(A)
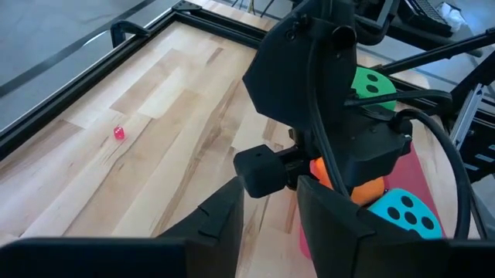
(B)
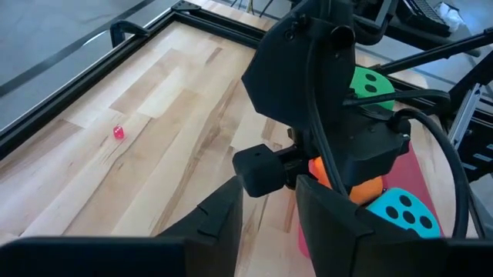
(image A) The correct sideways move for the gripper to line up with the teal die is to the right.
